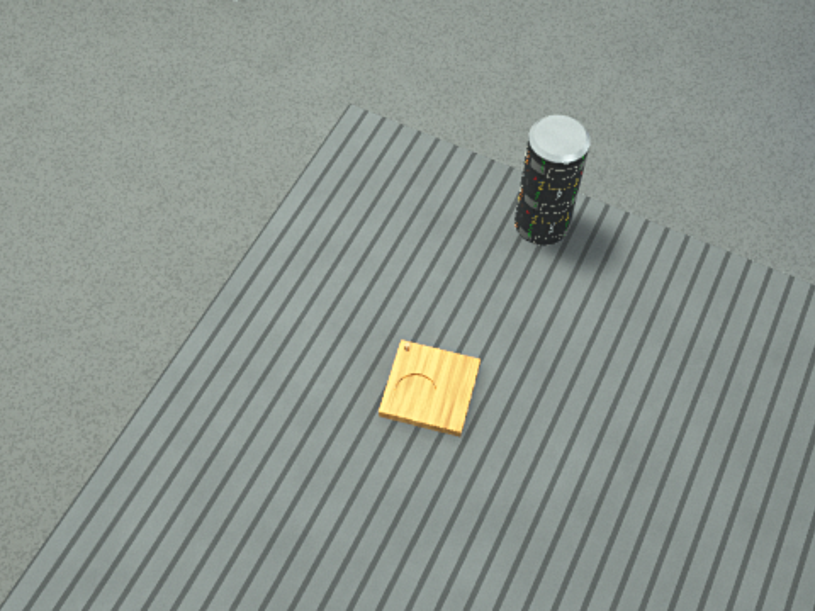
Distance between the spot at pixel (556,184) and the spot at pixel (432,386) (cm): 20.7
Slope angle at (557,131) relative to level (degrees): 0
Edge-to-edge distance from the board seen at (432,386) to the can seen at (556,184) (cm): 13.9
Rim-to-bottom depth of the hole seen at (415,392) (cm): 0.4
